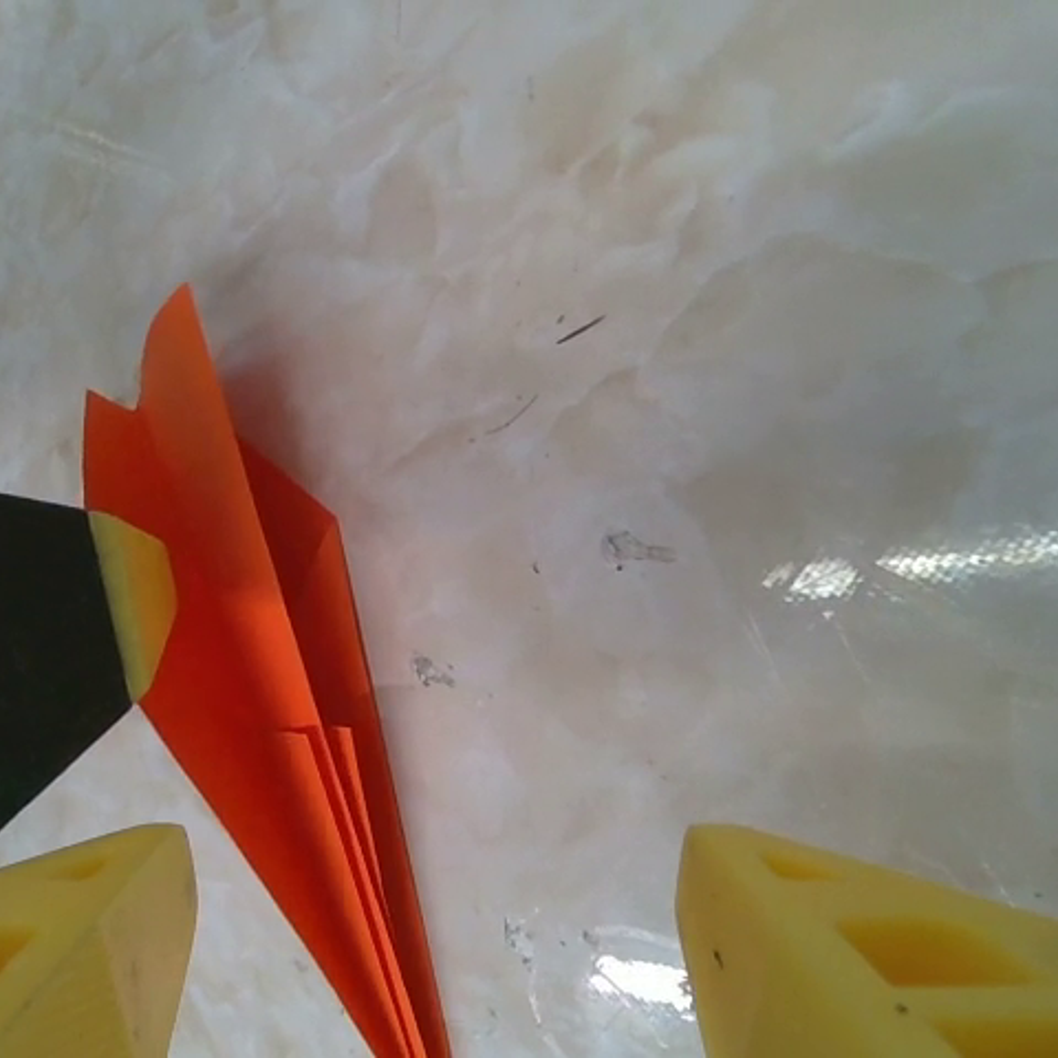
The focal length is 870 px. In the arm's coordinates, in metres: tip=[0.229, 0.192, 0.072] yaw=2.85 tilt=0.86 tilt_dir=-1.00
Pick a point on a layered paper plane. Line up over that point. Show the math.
Layered paper plane: pixel (267, 750)
Spot straight below the gripper: (697, 770)
Error right in the image ≈ -0.093 m
Error up in the image ≈ -0.005 m (measured parallel to the ground, though from here the point appears above the landing spot)
Image right, in the arm's axes = (cos(yaw), sin(yaw)) = (cos(2.85), sin(2.85)) = (-0.958, 0.287)
Image up, in the arm's axes = (-sin(yaw), cos(yaw)) = (-0.287, -0.958)
Move = error right × image right + error up × image up = -0.093 × (-0.958, 0.287) + (-0.005) × (-0.287, -0.958) = (0.091, -0.022) m
Goal = tip + move = (0.229, 0.192) + (0.091, -0.022) = (0.320, 0.170) m
Length of the move = √(0.091² + (-0.022)²) = 0.094 m
Already lined up (within 0.02 m)? 0.094 ≥ 0.02, so no
